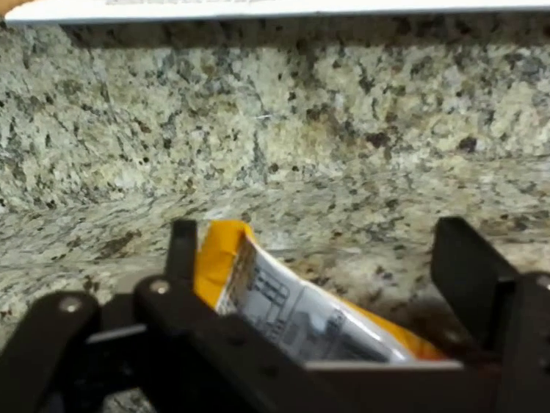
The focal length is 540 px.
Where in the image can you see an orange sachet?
(294, 314)

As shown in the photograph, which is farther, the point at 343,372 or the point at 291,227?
the point at 291,227

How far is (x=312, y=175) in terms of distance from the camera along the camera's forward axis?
0.964 ft

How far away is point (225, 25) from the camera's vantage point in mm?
265

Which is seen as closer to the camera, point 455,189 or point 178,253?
point 178,253

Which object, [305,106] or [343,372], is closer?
[343,372]

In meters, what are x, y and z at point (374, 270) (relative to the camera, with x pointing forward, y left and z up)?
(0.186, -0.033, -0.021)

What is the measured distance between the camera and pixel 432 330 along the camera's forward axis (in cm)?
17.7

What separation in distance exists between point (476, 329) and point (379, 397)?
66 millimetres

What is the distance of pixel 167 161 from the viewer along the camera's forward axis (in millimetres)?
312

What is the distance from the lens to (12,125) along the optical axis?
1.072ft

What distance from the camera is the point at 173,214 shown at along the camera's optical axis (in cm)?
29.5

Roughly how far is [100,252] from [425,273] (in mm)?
168

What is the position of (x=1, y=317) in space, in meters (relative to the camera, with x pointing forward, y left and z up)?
(0.232, 0.122, -0.050)

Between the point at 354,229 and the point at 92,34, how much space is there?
176 mm

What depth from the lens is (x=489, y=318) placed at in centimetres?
14.2

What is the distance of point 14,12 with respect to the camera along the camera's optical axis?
249mm
